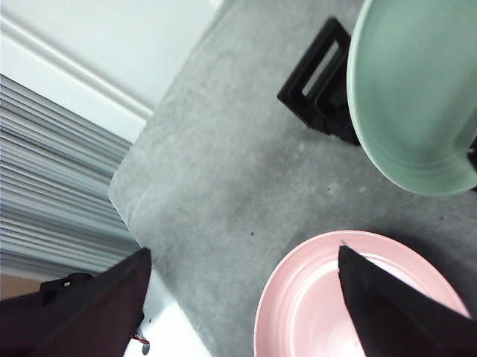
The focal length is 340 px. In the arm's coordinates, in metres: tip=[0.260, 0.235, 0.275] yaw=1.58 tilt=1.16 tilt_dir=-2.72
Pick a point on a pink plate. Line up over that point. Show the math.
Pink plate: at (318, 312)
Spot straight below the gripper: (446, 348)
Gap right in the picture ~ -0.105 m
Gap up in the picture ~ 0.043 m
Picture right, in the arm's axes = (cos(yaw), sin(yaw)) = (cos(1.58), sin(1.58)) = (-0.009, 1.000)
Picture up, in the arm's axes = (-sin(yaw), cos(yaw)) = (-1.000, -0.009)
Move = gap right * picture right + gap up * picture up = -0.105 * (-0.009, 1.000) + 0.043 * (-1.000, -0.009) = (-0.042, -0.105) m
Target = tip + move = (0.260, 0.235) + (-0.042, -0.105) = (0.218, 0.130) m
Length of the move = sqrt((-0.042)**2 + (-0.105)**2) = 0.113 m
Lined up to begin with (within 0.02 m)? 0.113 >= 0.02, so no
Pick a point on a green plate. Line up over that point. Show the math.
Green plate: at (417, 97)
Spot straight below the gripper: (446, 348)
Gap right in the picture ~ 0.060 m (measured in the arm's xy plane; from this camera angle, the point appears left of the landing spot)
Gap up in the picture ~ 0.158 m
Picture right, in the arm's axes = (cos(yaw), sin(yaw)) = (cos(1.58), sin(1.58)) = (-0.009, 1.000)
Picture up, in the arm's axes = (-sin(yaw), cos(yaw)) = (-1.000, -0.009)
Move = gap right * picture right + gap up * picture up = 0.060 * (-0.009, 1.000) + 0.158 * (-1.000, -0.009) = (-0.159, 0.059) m
Target = tip + move = (0.260, 0.235) + (-0.159, 0.059) = (0.101, 0.294) m
Length of the move = sqrt((-0.159)**2 + 0.059**2) = 0.170 m
Lined up to begin with (within 0.02 m)? 0.170 >= 0.02, so no
